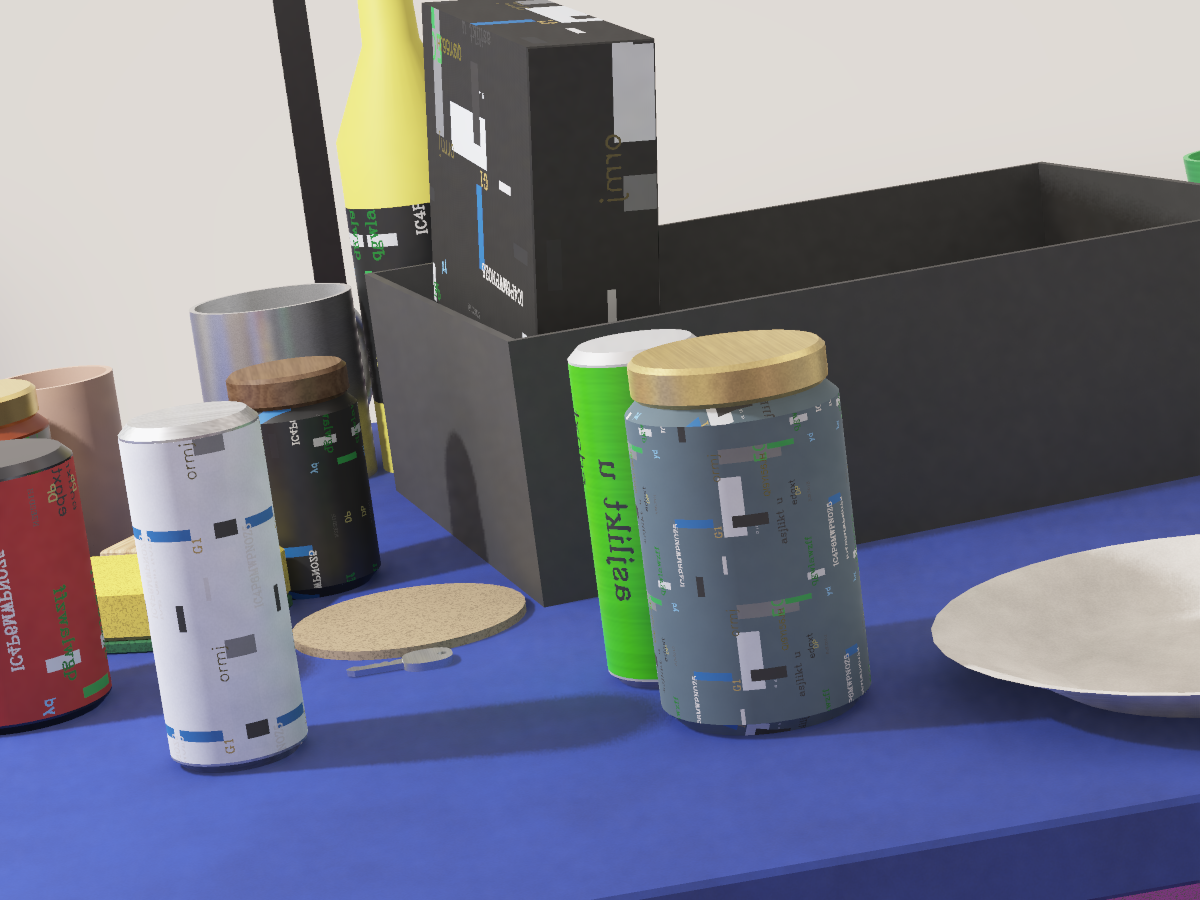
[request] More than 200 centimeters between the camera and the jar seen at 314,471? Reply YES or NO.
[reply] NO.
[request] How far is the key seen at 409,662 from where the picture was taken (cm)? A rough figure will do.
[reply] 114
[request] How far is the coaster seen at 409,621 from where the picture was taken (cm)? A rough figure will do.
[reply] 121
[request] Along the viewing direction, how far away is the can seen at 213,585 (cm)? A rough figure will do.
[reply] 102
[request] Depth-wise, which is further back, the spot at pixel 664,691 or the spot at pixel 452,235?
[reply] spot at pixel 452,235
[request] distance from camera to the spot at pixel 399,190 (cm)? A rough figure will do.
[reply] 150
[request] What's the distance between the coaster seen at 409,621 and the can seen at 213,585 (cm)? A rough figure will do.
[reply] 20
